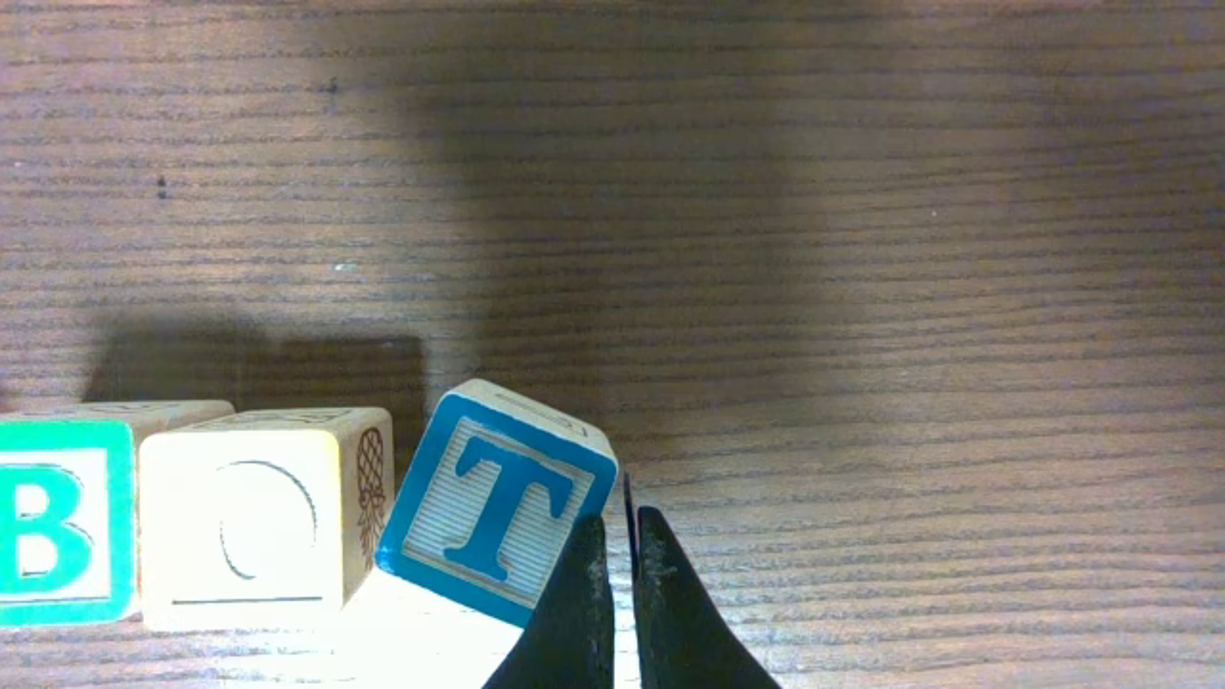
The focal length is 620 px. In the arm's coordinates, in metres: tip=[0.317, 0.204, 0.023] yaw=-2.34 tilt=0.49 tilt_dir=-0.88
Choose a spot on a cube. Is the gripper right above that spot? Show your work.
Cube: at (265, 481)
Going straight down, the gripper lands at: (597, 520)
Error right in the picture: about -0.051 m
Error up in the picture: about 0.013 m
Picture right, in the arm's axes = (cos(yaw), sin(yaw)) = (cos(-2.34), sin(-2.34)) = (-0.696, -0.718)
Picture up, in the arm's axes = (-sin(yaw), cos(yaw)) = (0.718, -0.696)
Move = error right * picture right + error up * picture up = -0.051 * (-0.696, -0.718) + 0.013 * (0.718, -0.696) = (0.045, 0.028) m
Target = tip + move = (0.317, 0.204) + (0.045, 0.028) = (0.362, 0.232) m
Length of the move = sqrt(0.045^2 + 0.028^2) = 0.053 m
Lined up (within 0.02 m)? 0.053 >= 0.02, so no
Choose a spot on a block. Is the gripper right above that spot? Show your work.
Block: at (512, 469)
Going straight down, the gripper lands at: (597, 520)
Error right in the picture: about -0.015 m
Error up in the picture: about 0.015 m
Picture right, in the arm's axes = (cos(yaw), sin(yaw)) = (cos(-2.34), sin(-2.34)) = (-0.696, -0.718)
Picture up, in the arm's axes = (-sin(yaw), cos(yaw)) = (0.718, -0.696)
Move = error right * picture right + error up * picture up = -0.015 * (-0.696, -0.718) + 0.015 * (0.718, -0.696) = (0.021, 0.000) m
Target = tip + move = (0.317, 0.204) + (0.021, 0.000) = (0.338, 0.204) m
Length of the move = sqrt(0.021^2 + 0.000^2) = 0.021 m
Lined up (within 0.02 m)? 0.021 >= 0.02, so no
